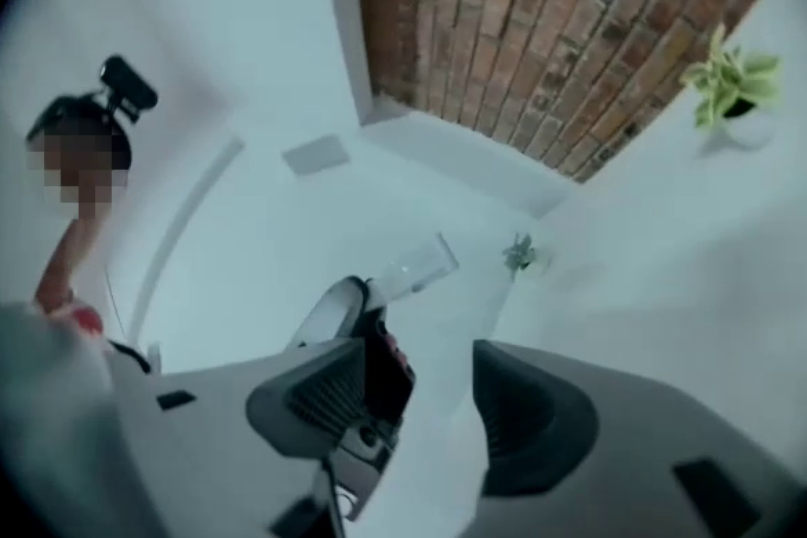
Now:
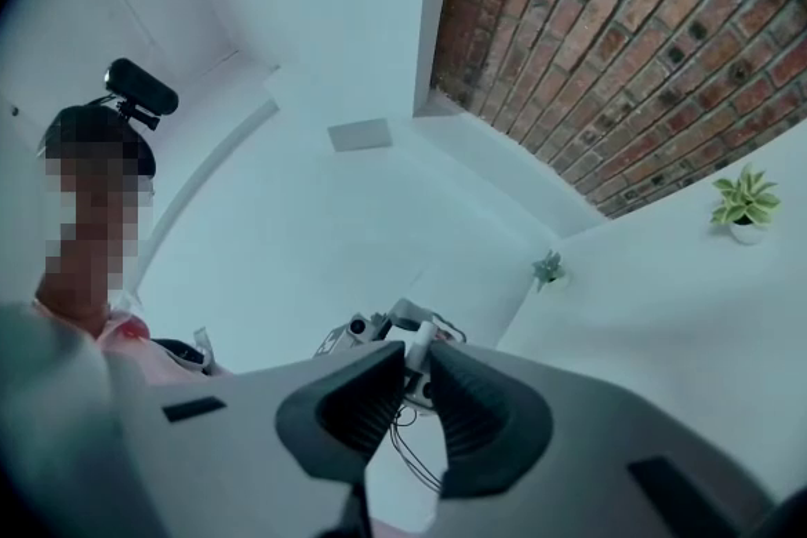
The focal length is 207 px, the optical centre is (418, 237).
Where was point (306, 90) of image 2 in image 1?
[263, 122]
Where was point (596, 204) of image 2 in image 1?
[571, 175]
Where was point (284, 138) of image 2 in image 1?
[251, 171]
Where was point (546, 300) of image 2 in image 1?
[530, 290]
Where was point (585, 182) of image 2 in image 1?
[552, 154]
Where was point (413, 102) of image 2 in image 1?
[356, 111]
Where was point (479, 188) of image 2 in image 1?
[439, 183]
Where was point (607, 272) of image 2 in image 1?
[587, 243]
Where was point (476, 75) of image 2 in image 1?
[412, 69]
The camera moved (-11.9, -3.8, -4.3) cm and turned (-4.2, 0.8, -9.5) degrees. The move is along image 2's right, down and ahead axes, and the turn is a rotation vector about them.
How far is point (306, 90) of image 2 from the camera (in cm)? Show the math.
In image 1: (263, 122)
Lens distortion: too large to triangulate
Estimated depth ≈ 69.5 cm
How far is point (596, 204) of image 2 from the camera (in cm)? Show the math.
In image 1: (571, 175)
Lens distortion: too large to triangulate
Estimated depth ≈ 60.2 cm
